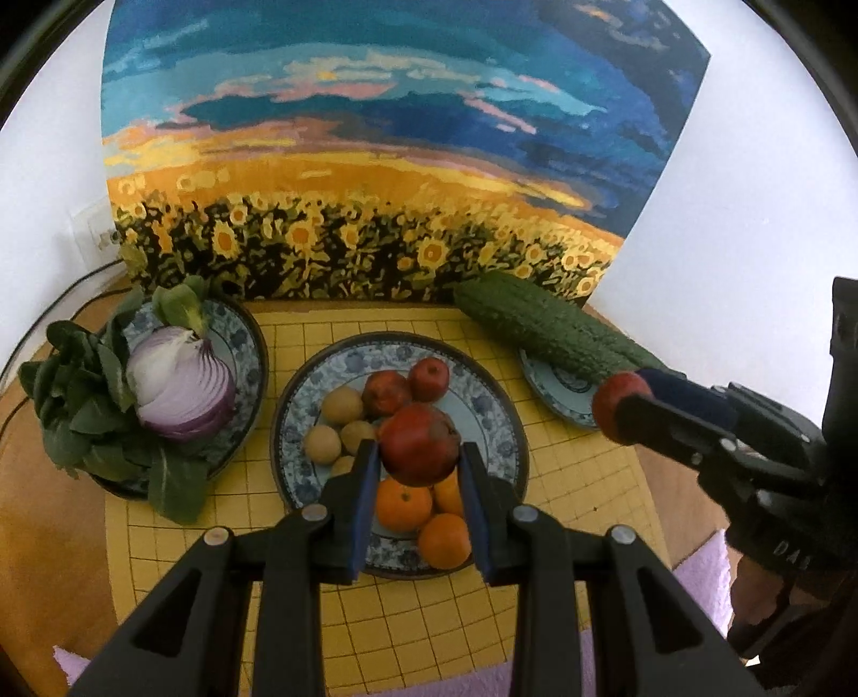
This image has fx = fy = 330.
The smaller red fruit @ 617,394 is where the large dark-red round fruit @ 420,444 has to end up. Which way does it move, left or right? Right.
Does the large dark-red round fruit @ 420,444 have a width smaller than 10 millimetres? No.
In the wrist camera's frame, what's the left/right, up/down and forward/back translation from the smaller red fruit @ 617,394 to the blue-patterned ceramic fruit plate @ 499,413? 18 millimetres left, 25 millimetres down, 129 millimetres forward.
